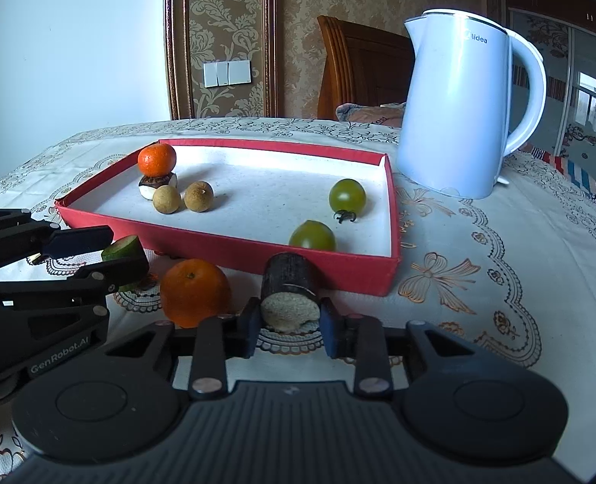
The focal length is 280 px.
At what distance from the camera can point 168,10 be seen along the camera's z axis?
61.8cm

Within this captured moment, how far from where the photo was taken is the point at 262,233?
238mm

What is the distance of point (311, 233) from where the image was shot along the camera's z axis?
187 mm

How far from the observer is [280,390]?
0.184 ft

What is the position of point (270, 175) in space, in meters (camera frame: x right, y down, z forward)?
(-0.033, -0.079, 0.330)

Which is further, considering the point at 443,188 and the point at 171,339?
the point at 443,188

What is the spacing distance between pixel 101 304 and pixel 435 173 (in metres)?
0.357

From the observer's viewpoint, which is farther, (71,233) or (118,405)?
(71,233)

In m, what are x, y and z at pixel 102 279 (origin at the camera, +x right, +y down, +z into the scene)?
(-0.102, 0.020, 0.123)

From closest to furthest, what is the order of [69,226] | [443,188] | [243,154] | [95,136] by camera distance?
[69,226] → [443,188] → [243,154] → [95,136]

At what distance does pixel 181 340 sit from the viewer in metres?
0.083

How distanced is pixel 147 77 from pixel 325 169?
0.828 meters

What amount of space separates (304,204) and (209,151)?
0.557ft

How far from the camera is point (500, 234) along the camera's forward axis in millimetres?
245

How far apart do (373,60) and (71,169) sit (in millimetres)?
1276

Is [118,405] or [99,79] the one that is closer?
[118,405]

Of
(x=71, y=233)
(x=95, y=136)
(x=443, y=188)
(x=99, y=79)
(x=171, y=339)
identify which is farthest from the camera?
(x=99, y=79)

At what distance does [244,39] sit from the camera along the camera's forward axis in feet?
2.704

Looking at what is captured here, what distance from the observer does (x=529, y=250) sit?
224 millimetres

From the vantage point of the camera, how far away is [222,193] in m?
0.295

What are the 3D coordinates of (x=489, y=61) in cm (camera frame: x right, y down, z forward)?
(22.4, -20.5, 22.2)

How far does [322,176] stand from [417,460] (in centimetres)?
31.5

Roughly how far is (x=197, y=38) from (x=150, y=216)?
2.751 ft
